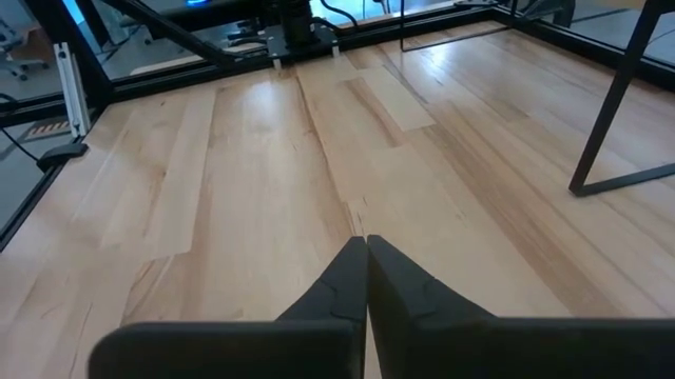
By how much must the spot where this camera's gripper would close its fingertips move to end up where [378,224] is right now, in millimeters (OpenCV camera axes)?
(25, 8, 186)

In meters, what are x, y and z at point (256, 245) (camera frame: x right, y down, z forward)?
(-0.068, 0.045, 0.297)

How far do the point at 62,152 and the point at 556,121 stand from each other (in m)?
0.618

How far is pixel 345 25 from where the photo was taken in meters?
0.652

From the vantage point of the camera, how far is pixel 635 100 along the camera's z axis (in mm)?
380

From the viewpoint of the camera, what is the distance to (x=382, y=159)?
363mm

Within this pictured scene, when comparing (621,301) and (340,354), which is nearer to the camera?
(340,354)

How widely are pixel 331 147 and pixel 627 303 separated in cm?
28.6

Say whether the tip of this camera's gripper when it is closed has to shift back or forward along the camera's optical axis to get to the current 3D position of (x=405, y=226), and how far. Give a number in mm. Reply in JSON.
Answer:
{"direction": "forward", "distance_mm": 180}

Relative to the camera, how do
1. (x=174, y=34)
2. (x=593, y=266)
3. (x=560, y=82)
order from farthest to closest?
1. (x=174, y=34)
2. (x=560, y=82)
3. (x=593, y=266)

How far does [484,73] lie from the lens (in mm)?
479

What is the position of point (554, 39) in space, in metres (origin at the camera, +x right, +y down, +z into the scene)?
(0.331, -0.235, 0.522)

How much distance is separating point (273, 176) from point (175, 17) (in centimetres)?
69.2

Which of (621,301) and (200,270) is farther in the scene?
(200,270)

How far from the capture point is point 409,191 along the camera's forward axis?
1.054 ft

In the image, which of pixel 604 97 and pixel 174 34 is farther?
pixel 174 34

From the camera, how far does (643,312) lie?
21.4 cm

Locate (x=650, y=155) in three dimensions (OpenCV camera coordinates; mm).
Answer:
(286, -35, 312)

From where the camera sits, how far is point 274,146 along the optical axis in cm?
41.4

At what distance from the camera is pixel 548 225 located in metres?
0.270

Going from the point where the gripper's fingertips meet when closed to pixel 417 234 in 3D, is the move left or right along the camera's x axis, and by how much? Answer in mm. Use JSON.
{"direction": "right", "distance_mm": 55}

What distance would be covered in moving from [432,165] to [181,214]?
0.831ft

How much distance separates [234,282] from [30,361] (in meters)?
0.149

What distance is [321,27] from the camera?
0.638 metres

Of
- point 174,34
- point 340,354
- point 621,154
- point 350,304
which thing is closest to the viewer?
point 340,354

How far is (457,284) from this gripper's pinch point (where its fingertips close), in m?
0.160

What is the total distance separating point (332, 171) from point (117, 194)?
0.798ft
